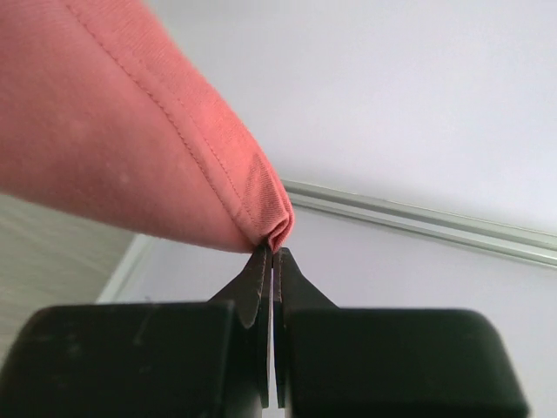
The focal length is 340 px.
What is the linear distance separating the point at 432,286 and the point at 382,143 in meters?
0.188

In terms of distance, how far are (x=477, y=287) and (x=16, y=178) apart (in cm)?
44.7

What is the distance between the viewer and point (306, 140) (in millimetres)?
414

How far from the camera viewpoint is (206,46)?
1.132 feet

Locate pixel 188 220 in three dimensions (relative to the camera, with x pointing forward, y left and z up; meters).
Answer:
(0.165, 0.044, -0.006)

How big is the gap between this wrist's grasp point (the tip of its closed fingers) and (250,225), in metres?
0.016

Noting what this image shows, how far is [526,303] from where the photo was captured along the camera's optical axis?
0.386 meters

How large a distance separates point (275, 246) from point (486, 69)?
0.746ft

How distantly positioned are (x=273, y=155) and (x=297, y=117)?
9.6cm

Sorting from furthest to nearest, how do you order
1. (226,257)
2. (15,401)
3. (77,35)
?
1. (226,257)
2. (77,35)
3. (15,401)

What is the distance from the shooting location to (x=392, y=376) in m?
0.030

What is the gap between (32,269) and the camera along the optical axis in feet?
1.009

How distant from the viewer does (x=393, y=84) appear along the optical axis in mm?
297

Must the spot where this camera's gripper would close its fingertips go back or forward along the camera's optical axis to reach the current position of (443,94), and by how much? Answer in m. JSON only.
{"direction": "forward", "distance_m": 0.136}

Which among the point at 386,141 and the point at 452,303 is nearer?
the point at 386,141

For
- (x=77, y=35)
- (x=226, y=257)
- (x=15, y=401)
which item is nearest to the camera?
(x=15, y=401)

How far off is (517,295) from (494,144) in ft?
0.645

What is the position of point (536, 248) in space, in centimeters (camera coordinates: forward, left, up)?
(39.7, -30.3, -4.7)

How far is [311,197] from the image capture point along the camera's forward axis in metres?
0.493

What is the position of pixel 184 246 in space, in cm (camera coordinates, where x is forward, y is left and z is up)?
(51.6, 14.5, -5.8)

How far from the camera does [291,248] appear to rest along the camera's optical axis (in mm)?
478

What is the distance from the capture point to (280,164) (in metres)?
0.483

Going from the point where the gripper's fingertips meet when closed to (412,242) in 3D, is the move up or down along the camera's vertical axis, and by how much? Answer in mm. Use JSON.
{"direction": "down", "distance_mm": 26}

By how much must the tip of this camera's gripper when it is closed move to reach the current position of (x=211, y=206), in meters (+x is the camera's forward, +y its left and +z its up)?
(0.015, 0.030, 0.019)

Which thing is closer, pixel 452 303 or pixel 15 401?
pixel 15 401

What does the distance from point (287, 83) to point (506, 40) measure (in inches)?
7.36

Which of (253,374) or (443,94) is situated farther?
(443,94)
